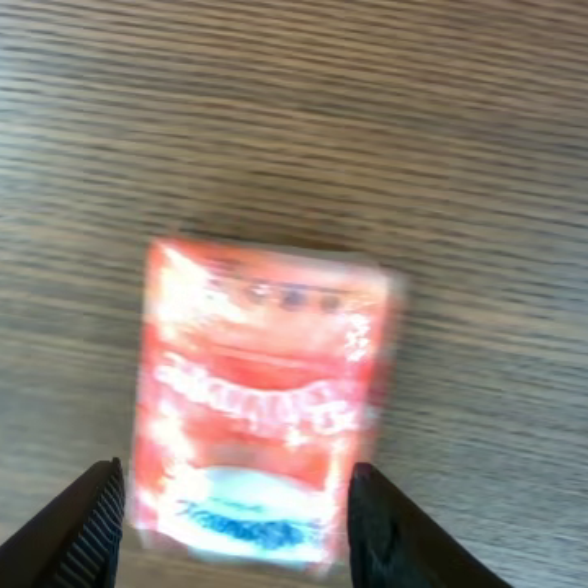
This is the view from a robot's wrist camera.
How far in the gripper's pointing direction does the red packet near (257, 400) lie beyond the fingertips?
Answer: About 0.018m
